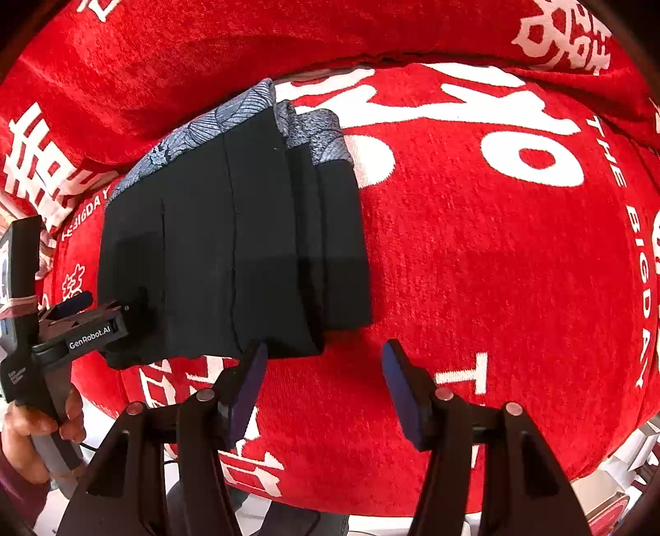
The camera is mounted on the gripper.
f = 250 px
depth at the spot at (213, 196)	154 millimetres
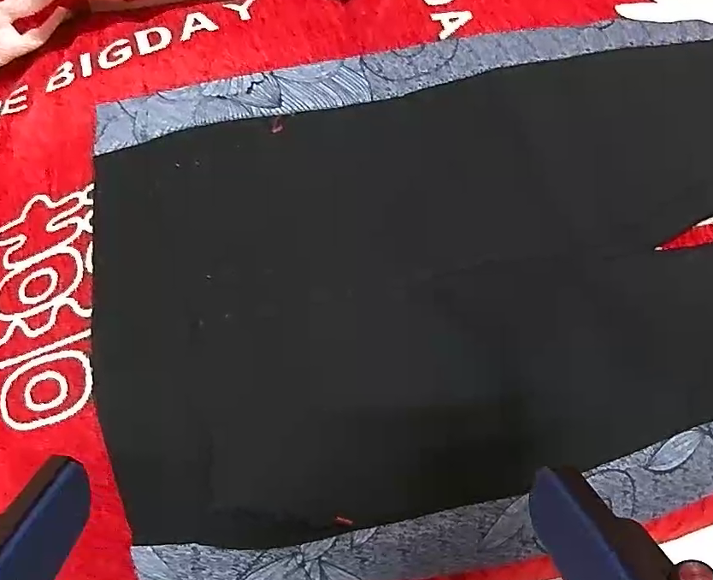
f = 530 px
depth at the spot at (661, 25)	376 millimetres
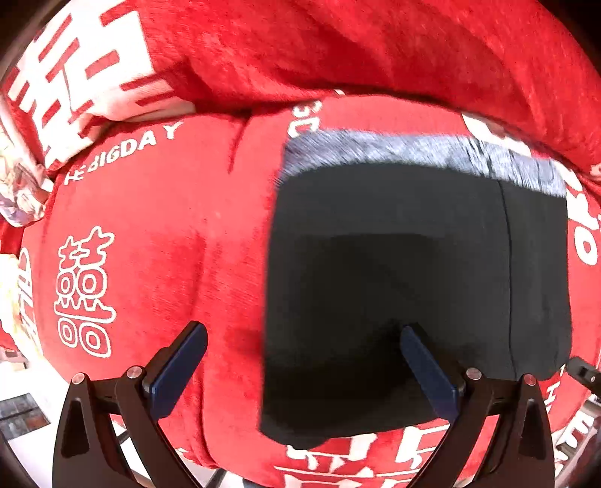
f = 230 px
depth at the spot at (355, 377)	107 millimetres
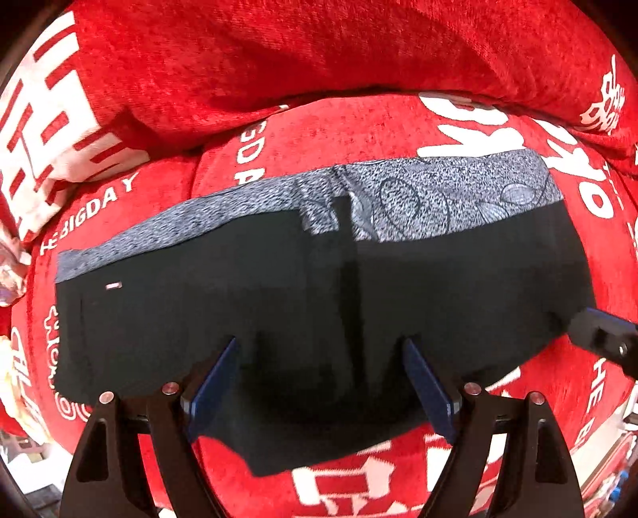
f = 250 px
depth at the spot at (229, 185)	220 millimetres
